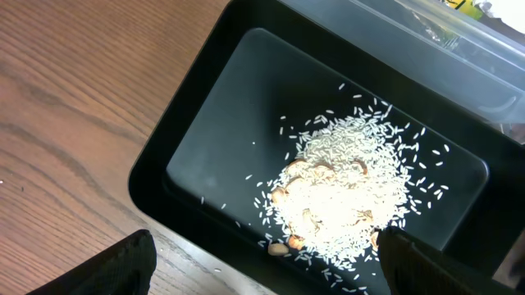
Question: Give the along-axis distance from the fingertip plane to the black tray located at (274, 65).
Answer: 16.8 centimeters

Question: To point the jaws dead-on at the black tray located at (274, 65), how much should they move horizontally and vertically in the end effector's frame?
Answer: right: 0.9 centimeters and up: 3.5 centimeters

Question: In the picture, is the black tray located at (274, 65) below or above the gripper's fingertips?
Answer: above

